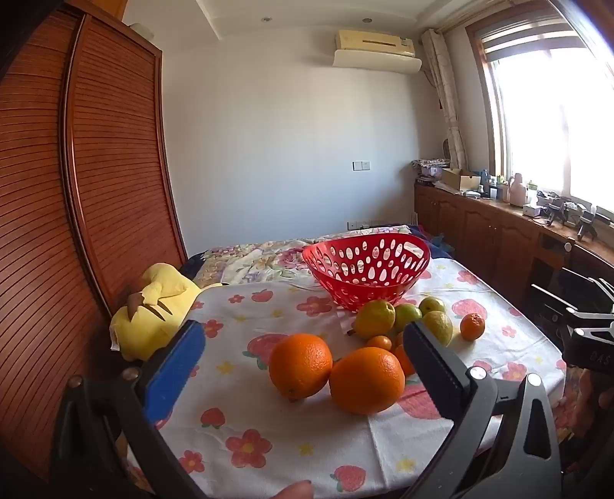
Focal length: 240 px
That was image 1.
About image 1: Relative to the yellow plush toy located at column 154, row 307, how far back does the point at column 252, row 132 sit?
1.33m
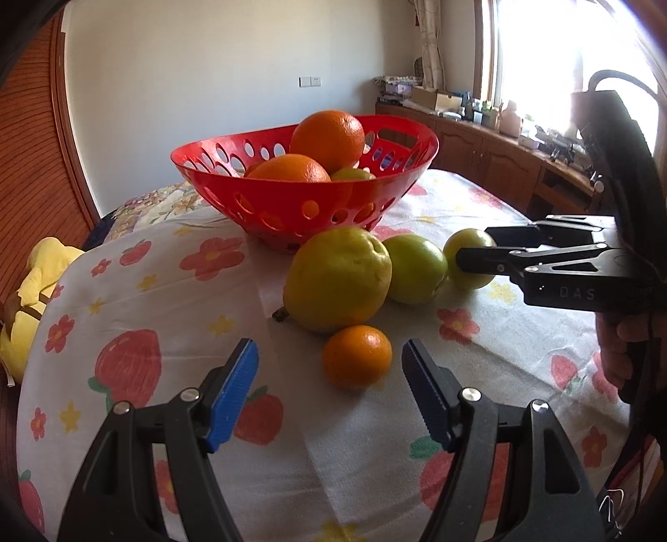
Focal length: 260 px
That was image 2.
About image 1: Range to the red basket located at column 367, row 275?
0.53m
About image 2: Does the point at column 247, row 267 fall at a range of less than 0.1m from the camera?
no
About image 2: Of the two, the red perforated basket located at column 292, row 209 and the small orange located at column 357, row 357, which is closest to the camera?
the small orange
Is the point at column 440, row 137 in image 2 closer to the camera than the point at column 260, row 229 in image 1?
yes
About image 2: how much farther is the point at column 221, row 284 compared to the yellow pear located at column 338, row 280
0.08m
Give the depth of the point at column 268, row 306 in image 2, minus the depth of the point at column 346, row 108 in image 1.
-1.69m
